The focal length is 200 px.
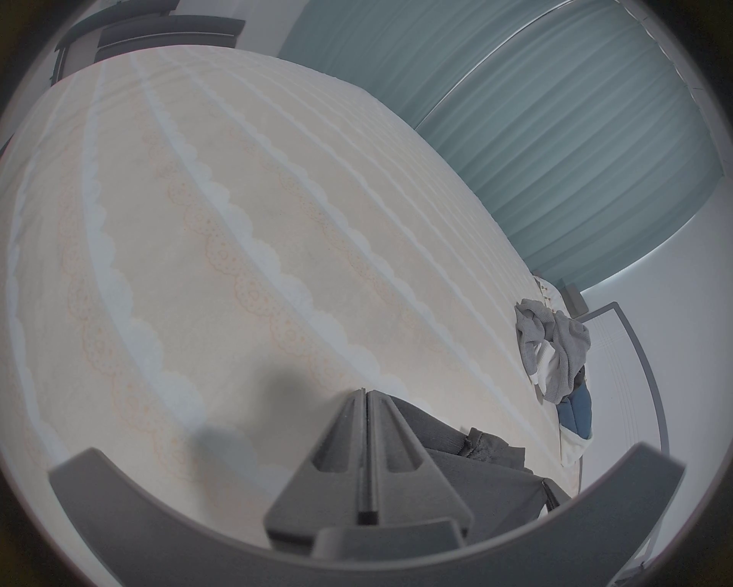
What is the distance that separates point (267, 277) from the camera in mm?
102

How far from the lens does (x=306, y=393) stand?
8.8cm

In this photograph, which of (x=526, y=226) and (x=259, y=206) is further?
(x=526, y=226)

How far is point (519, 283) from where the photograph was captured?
534mm

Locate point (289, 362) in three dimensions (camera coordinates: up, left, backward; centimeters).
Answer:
(-3.3, 3.7, -9.0)

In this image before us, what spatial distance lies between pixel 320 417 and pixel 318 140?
277 millimetres

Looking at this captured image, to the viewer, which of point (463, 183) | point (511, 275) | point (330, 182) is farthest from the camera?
point (463, 183)

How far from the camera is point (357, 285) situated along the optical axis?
138 millimetres

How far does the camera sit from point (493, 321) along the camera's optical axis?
0.26 metres

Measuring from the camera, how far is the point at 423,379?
0.441 feet

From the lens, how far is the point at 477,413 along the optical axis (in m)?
0.15

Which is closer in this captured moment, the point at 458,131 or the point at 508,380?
the point at 508,380

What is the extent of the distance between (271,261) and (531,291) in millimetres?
929

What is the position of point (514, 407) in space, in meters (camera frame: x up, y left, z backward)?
(-0.149, -0.197, -0.200)

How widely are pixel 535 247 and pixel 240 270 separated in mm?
1688

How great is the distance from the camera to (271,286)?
101mm

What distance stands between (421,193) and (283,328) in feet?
1.06

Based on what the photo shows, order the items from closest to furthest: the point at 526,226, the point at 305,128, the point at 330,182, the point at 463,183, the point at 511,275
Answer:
the point at 330,182 → the point at 305,128 → the point at 511,275 → the point at 463,183 → the point at 526,226

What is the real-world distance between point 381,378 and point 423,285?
103 mm

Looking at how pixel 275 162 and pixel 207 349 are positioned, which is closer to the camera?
pixel 207 349

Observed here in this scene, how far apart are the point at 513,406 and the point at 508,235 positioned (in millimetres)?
1403

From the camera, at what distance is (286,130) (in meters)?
0.18

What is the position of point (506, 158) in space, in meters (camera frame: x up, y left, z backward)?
(0.846, -0.883, -0.926)
